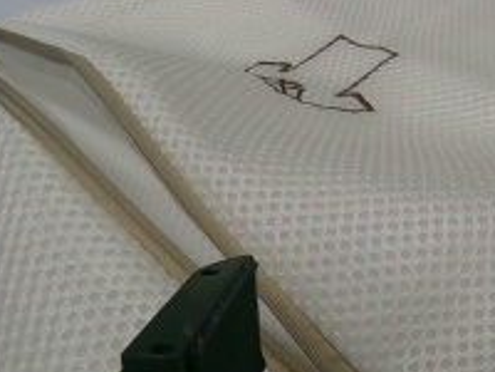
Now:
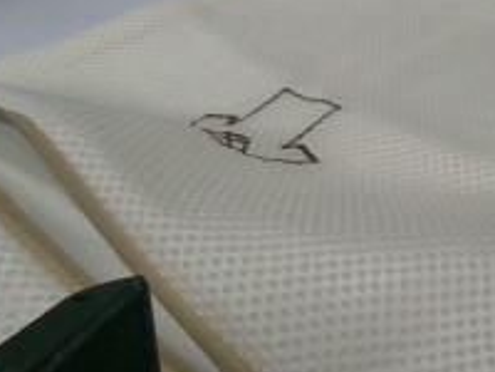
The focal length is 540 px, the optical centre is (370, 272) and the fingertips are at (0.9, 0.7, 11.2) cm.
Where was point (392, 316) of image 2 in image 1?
[454, 268]
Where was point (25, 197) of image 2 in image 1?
[84, 138]
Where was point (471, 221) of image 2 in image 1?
out of view
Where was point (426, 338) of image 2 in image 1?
[489, 292]
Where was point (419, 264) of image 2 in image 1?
[484, 215]
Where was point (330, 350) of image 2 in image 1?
[389, 301]
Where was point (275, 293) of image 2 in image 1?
[334, 241]
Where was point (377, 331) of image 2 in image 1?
[438, 283]
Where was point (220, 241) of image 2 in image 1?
[277, 187]
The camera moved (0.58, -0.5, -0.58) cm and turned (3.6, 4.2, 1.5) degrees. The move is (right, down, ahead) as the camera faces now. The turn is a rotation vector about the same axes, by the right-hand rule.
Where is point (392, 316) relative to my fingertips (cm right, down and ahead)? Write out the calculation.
In image 1: (454, 268)
Lens distortion: small
Without the rotation = (454, 268) rotated by (-3.6, -4.2, -1.5) degrees = (414, 300)
Parallax in x = 414 - 392 = 22 px
Pixels from centre = 414 - 370 = 44 px
Depth = (focal length × move right - pixels from centre × move ahead) / parallax = (540 × 0.58 - 44 × (-0.58)) / 22 = (313.2 - (-25.52)) / 22 = 338.72 / 22 = 15.4 cm
Right of the camera = (x - centre x) × depth / focal length = (392 - 370) × 15.4 / 540 = 0.6 cm
Down from the camera = (y - centre y) × depth / focal length = (316 - 272) × 15.4 / 540 = 1.3 cm
Offset = (right, down, depth) - fingertips = (0.6, 1.3, 15.4) - (0.9, 0.7, 11.2) = (-0.3, 0.6, 4.2) cm
If I closed now, would that point be between the fingertips? no
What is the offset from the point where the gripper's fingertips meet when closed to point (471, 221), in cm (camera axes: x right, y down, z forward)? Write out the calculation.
In image 1: out of view, so can't triangulate
Depth ≈ 18.8 cm
Right of the camera = (x - centre x) × depth / focal length = (471 - 370) × 18.8 / 540 = 3.5 cm
Down from the camera = (y - centre y) × depth / focal length = (221 - 272) × 18.8 / 540 = -1.8 cm
Offset = (right, down, depth) - fingertips = (3.5, -1.8, 18.8) - (0.9, 0.7, 11.2) = (2.6, -2.5, 7.6) cm
If I closed now, would that point be between the fingertips? no
